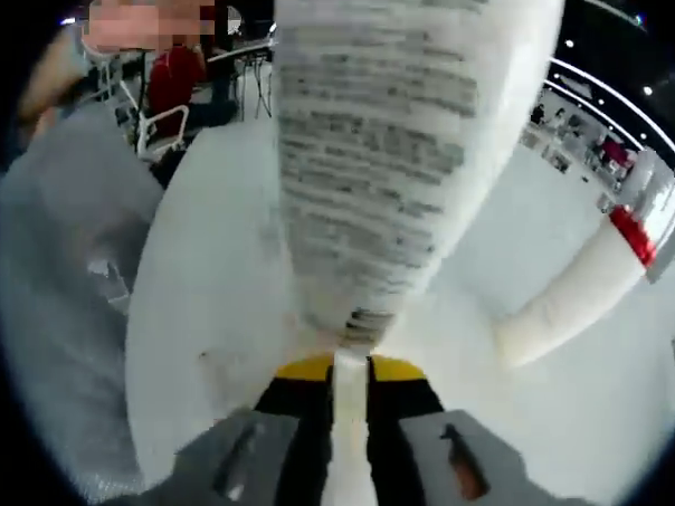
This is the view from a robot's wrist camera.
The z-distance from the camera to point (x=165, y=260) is 0.161 metres.
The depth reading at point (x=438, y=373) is 0.121 metres.
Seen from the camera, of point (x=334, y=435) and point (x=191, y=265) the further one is point (x=191, y=265).
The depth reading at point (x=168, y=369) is 0.105 metres.
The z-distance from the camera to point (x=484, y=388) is 0.112 metres.
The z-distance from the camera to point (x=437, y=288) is 0.164 metres.
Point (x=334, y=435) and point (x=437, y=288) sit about 0.124 metres from each other.
